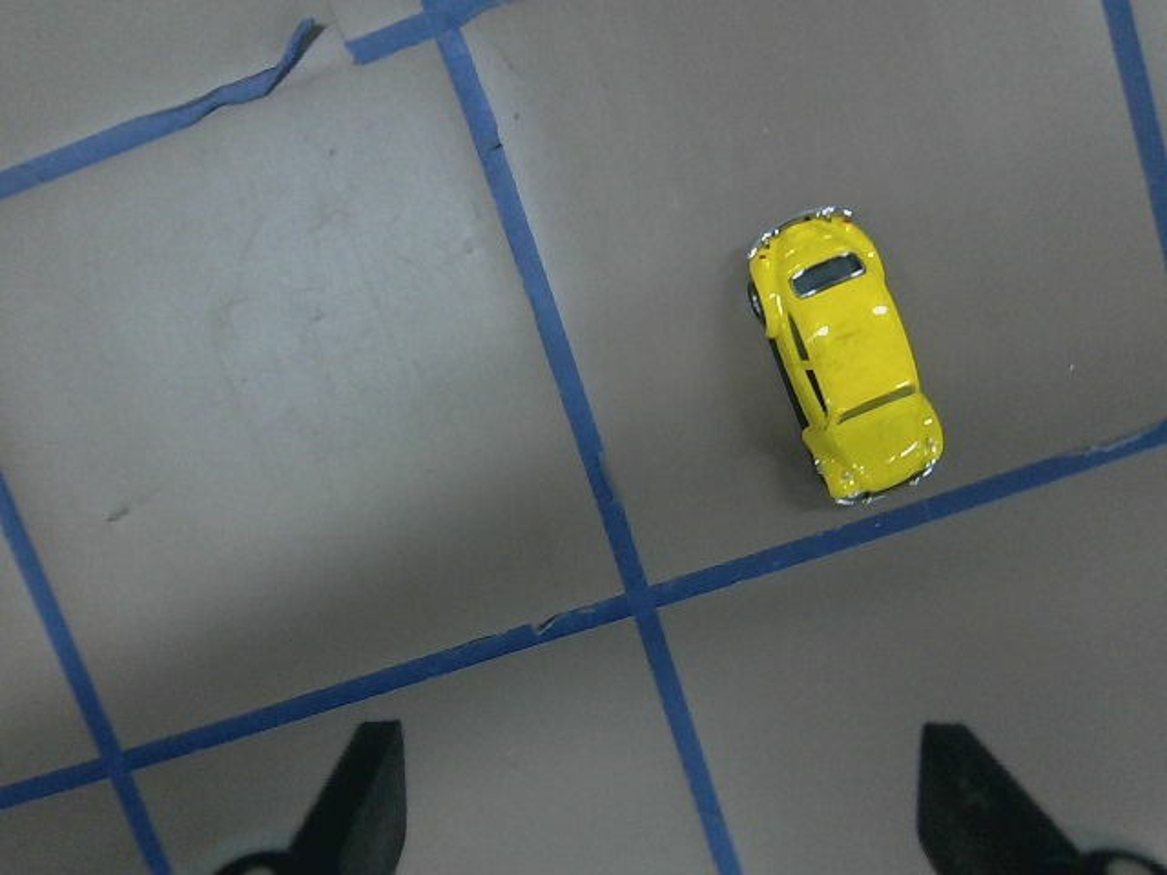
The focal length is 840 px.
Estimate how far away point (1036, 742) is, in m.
0.337
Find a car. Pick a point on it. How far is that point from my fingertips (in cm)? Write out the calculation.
Where the fingertips would meet: pixel (653, 743), depth ≈ 16.0 cm
Car: pixel (821, 296), depth ≈ 30.2 cm
Ahead = object depth - fingertip depth = 30.2 - 16.0 = 14.2 cm
Right of the fingertips ≈ 7.0 cm
Down from the fingertips ≈ -10.8 cm
Straight-line distance = √(ahead² + right² + down²) = √(14.2² + 7.0² + (-10.8)²) = 19.2 cm
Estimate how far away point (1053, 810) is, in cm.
34.1
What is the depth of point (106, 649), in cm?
33.4
